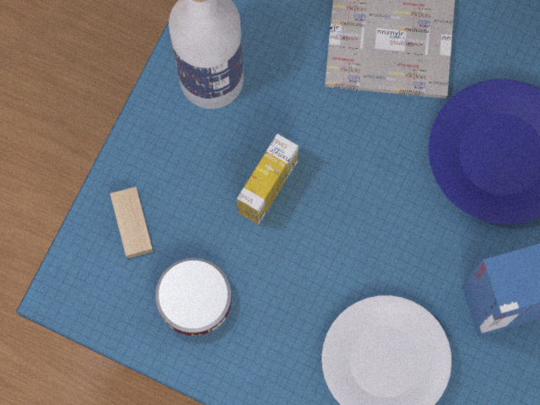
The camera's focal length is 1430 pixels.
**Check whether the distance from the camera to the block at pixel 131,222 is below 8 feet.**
yep

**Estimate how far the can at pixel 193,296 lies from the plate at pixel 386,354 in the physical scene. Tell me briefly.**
roughly 0.7 feet

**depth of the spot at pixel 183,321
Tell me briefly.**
5.3 feet from the camera.

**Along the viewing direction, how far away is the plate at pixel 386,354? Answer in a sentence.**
The camera is 5.3 feet from the plate at pixel 386,354.

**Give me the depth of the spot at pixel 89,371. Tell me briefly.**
7.6 feet.

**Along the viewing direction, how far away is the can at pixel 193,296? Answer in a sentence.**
It's roughly 5.3 feet from the lens.

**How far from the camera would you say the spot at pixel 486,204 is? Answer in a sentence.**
I'd estimate 5.4 feet.

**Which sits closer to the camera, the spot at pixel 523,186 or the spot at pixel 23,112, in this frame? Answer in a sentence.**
I'd say the spot at pixel 523,186.

